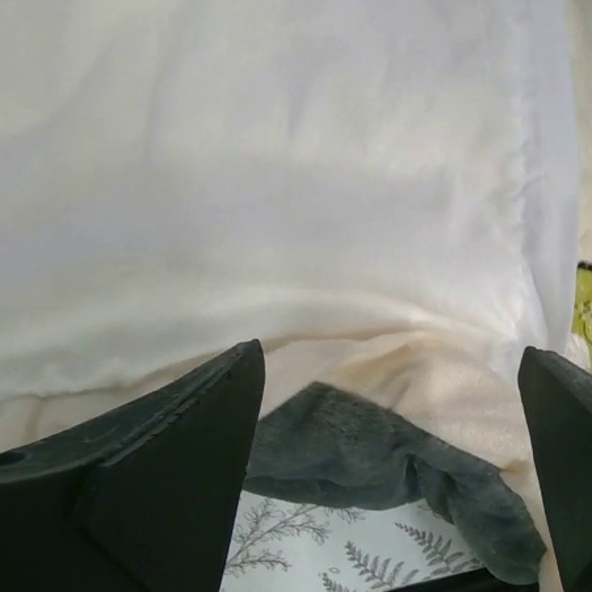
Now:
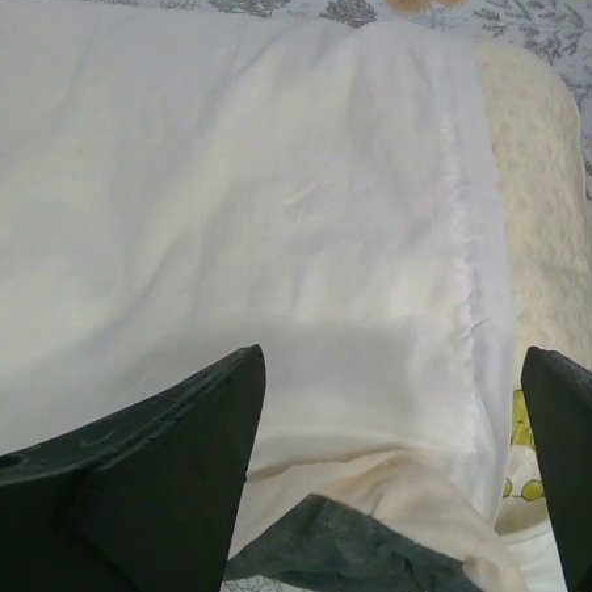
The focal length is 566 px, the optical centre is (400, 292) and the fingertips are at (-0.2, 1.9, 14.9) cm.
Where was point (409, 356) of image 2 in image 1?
[443, 213]
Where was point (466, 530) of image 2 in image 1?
[516, 430]
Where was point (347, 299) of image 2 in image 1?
[365, 133]
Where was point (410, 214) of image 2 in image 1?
[454, 30]
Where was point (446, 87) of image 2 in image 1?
out of view
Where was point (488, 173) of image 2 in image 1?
out of view
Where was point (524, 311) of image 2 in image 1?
[586, 172]
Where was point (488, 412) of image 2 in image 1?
[540, 291]
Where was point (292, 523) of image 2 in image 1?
[281, 417]
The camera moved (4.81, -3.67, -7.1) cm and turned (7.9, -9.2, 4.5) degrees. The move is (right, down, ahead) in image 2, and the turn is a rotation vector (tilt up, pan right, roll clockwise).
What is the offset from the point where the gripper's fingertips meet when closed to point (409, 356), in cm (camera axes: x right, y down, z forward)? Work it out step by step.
In image 1: (443, 213)
Lens distortion: small
Without the rotation = (443, 213) rotated by (-7.9, 9.2, -4.5) degrees = (532, 284)
Parallax in x = 532 − 409 = 123 px
Pixels from centre = 532 − 400 = 132 px
Depth = (focal length × move right − pixels from centre × move ahead) / parallax = (566 × 4.81 − 132 × (-7.1)) / 123 = (2722.46 − (-937.2)) / 123 = 3659.66 / 123 = 29.8 cm
Right of the camera = (x − centre x) × depth / focal length = (409 − 400) × 29.8 / 566 = 0.5 cm
Down from the camera = (y − centre y) × depth / focal length = (356 − 292) × 29.8 / 566 = 3.4 cm
From the fingertips = (right, down, depth) − fingertips = (0.5, 3.4, 29.8) − (-0.2, 1.9, 14.9) = (0.7, 1.5, 14.9) cm
Between the fingers? no
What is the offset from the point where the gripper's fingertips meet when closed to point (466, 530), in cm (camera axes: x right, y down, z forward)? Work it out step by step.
In image 1: (516, 430)
Lens distortion: small
Without the rotation = (516, 430) rotated by (-7.9, 9.2, -4.5) degrees = (638, 511)
Parallax in x = 638 − 466 = 172 px
Pixels from centre = 638 − 400 = 238 px
Depth = (focal length × move right − pixels from centre × move ahead) / parallax = (566 × 4.81 − 238 × (-7.1)) / 172 = (2722.46 − (-1689.8)) / 172 = 4412.26 / 172 = 25.7 cm
Right of the camera = (x − centre x) × depth / focal length = (466 − 400) × 25.7 / 566 = 3.0 cm
Down from the camera = (y − centre y) × depth / focal length = (530 − 292) × 25.7 / 566 = 10.8 cm
From the fingertips = (right, down, depth) − fingertips = (3.0, 10.8, 25.7) − (-0.2, 1.9, 14.9) = (3.2, 8.9, 10.8) cm
Between the fingers? no
